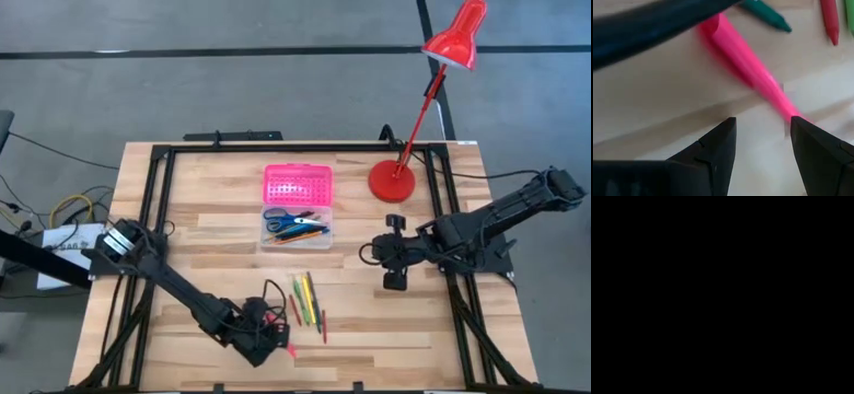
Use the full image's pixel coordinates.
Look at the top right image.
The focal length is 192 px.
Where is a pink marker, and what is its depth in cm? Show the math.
Pixel: (745, 66)
Endpoints: (739, 79), (760, 62)
Apparent span = √((760 − 739)² + (79 − 62)²) = 27 px
True span ≈ 1.5 cm
Depth = focal length × true span ÷ apparent span = 192 × 1.5 ÷ 27 = 10.7 cm
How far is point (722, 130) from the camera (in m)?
0.085
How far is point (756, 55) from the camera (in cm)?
11.1
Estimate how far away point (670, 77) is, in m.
0.090
